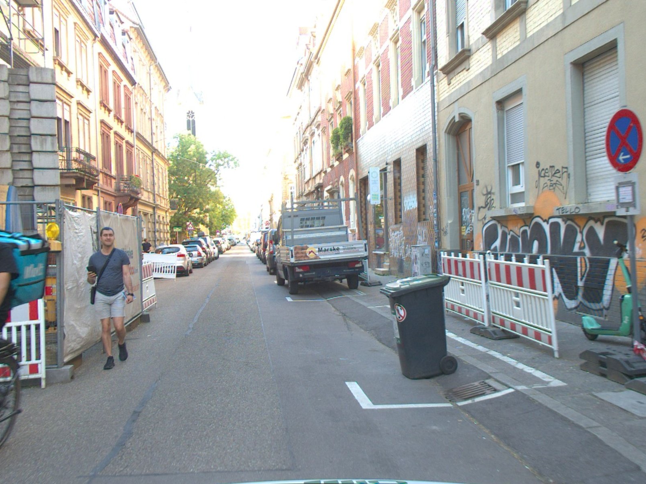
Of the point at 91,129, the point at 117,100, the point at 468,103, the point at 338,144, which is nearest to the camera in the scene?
the point at 468,103

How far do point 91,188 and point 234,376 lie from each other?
22223 mm

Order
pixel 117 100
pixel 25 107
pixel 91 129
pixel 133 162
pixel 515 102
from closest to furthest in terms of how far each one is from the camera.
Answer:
pixel 25 107 → pixel 515 102 → pixel 91 129 → pixel 117 100 → pixel 133 162

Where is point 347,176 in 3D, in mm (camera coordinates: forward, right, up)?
(31579, 1199, 3039)

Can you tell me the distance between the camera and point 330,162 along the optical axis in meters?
37.0

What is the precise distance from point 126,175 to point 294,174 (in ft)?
84.9

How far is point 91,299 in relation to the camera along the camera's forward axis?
8.50 metres

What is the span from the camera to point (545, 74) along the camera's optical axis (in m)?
10.7

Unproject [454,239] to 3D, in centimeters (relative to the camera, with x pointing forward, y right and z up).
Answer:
(1607, 324, 6)

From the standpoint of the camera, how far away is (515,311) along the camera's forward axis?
28.7 feet

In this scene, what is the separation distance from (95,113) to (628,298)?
28.7m

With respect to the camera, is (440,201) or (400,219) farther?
(400,219)

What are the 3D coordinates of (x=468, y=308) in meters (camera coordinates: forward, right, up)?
(10.39, 2.33, -1.01)

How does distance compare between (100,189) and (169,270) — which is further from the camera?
(100,189)

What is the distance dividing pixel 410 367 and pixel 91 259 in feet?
14.1

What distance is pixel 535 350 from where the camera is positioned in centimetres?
774

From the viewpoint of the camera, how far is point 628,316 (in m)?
7.66

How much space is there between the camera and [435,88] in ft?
54.6

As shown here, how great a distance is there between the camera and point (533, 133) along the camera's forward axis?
11.2 m

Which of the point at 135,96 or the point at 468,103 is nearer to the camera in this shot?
the point at 468,103

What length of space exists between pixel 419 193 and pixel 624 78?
410 inches

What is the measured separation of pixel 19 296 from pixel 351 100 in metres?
26.7

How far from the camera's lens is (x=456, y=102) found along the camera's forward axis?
601 inches
